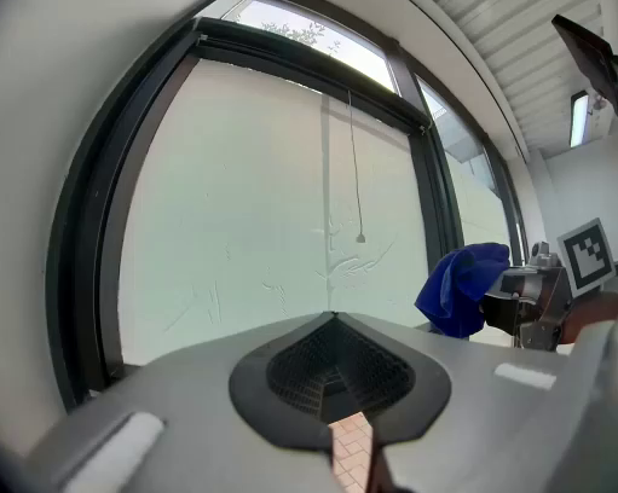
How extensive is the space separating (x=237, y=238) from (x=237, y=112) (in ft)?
0.982

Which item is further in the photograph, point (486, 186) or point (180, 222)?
point (486, 186)

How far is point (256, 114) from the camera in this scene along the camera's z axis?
37.2cm

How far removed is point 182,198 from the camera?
0.973 ft

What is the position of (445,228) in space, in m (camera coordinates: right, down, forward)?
(0.449, -0.050, 0.503)

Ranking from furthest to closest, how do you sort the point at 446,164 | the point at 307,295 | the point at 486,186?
the point at 486,186
the point at 446,164
the point at 307,295

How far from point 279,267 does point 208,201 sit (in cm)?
18.4

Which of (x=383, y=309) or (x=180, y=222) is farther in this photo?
(x=383, y=309)

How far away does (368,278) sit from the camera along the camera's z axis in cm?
43.4

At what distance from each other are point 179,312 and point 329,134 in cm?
53.7

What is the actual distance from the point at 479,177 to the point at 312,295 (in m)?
1.743

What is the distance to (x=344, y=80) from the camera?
1.309ft

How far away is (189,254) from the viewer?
0.293m

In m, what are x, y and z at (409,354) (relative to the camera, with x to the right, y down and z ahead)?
(0.039, 0.045, 0.062)

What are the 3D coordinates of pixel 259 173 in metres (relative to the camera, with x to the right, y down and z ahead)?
(-0.107, -0.152, 0.361)

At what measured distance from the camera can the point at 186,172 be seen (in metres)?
0.303

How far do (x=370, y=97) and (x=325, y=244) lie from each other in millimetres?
493

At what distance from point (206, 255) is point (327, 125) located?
0.456 m

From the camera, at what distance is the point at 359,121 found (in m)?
0.515

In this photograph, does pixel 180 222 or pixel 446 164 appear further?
pixel 446 164

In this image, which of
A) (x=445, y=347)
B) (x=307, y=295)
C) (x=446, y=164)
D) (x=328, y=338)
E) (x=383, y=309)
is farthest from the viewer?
(x=446, y=164)

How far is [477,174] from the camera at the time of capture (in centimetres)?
107.5

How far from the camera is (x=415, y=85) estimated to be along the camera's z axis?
1.992 ft
